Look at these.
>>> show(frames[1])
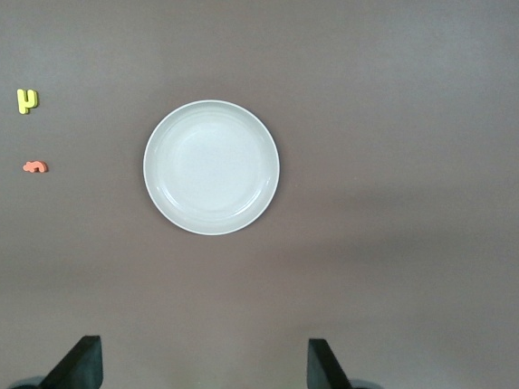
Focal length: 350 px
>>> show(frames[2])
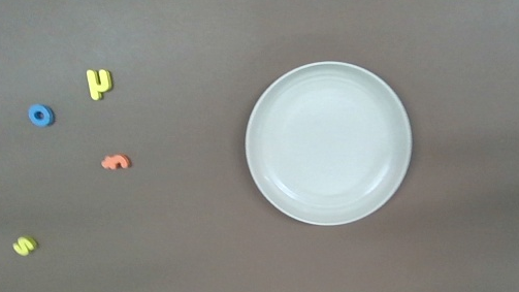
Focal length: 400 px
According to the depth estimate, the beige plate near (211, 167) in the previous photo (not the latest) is 531 millimeters from the camera.
